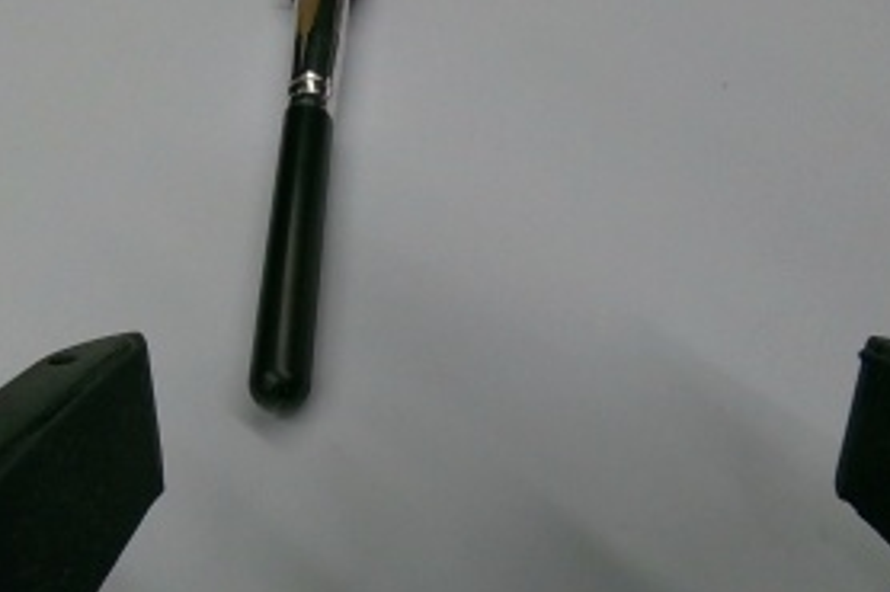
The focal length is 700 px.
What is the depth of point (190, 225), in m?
0.158
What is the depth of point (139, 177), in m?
0.165
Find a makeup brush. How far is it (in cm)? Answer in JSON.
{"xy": [276, 366], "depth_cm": 12.8}
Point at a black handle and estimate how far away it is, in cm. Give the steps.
Pixel: (292, 273)
Edges: (267, 255), (318, 261)
Apparent size = sqrt((318 - 267)^2 + (261 - 255)^2) = 51 px
Real size: about 1.0 cm
Depth = focal length * real size / apparent size = 700 * 1.0 / 51 = 13.7 cm
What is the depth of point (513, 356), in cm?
14.3
